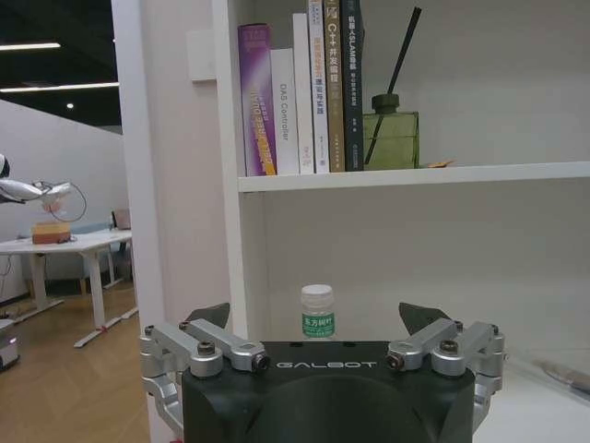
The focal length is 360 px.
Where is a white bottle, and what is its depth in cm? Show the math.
Position in the image: (317, 312)
Opposite edges: (303, 311), (333, 311)
Size in pixels = 333 − 303 = 30 px
Real size ≈ 3.8 cm
Distance = focal length × real size / size in pixels = 360 × 3.8 / 30 = 45.6 cm
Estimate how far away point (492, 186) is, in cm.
66.2
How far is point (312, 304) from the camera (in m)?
0.442
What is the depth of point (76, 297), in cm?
363.3
